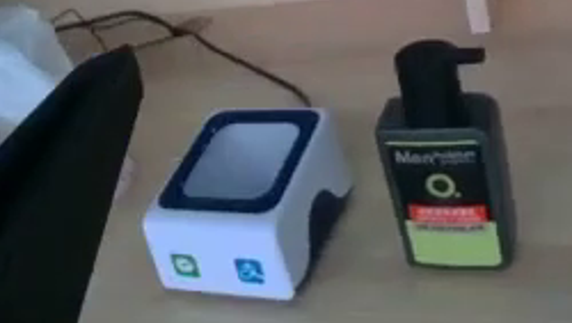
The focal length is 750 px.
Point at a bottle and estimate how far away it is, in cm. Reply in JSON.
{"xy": [438, 131], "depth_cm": 37.4}
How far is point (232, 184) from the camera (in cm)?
45.2
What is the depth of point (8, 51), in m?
0.59
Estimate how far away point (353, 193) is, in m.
0.51
